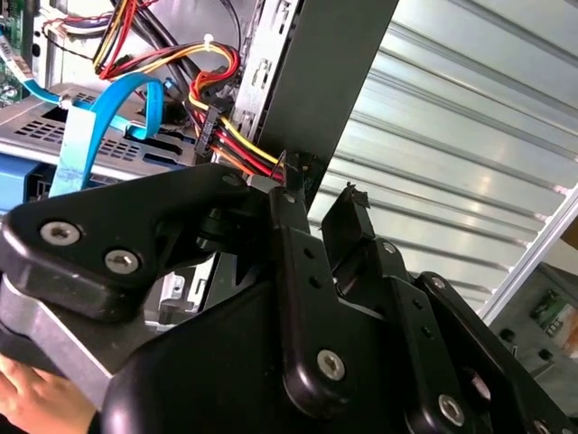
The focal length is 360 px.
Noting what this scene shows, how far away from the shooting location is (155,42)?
0.225m

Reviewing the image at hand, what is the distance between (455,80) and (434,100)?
1.01 inches

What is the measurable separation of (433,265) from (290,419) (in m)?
0.438

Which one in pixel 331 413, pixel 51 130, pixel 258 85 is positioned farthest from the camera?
pixel 51 130

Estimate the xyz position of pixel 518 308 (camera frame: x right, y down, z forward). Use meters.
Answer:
(1.169, 0.473, 1.789)

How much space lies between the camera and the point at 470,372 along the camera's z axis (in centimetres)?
9.5

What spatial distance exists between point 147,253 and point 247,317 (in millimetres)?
24

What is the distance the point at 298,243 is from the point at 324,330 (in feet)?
0.091

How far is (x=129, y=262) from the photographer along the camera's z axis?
0.225 ft

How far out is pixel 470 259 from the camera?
18.19 inches

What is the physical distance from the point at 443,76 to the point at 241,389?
1.169 feet

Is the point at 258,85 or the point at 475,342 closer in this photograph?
the point at 475,342

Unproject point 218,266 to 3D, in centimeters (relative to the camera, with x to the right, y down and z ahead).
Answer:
(-3.6, 2.7, 18.7)

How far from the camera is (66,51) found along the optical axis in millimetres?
266

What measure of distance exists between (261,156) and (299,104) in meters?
0.027

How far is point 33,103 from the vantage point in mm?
220

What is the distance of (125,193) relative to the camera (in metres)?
0.084

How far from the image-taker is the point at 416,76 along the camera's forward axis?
0.332 metres

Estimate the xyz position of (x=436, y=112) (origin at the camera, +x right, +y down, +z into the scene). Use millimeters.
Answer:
(148, -102, 353)

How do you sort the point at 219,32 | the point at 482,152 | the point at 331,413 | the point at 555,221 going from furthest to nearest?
1. the point at 555,221
2. the point at 482,152
3. the point at 219,32
4. the point at 331,413

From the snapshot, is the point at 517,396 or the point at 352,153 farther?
the point at 352,153

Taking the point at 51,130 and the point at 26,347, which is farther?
the point at 51,130

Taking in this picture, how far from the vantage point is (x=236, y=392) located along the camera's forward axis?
60mm
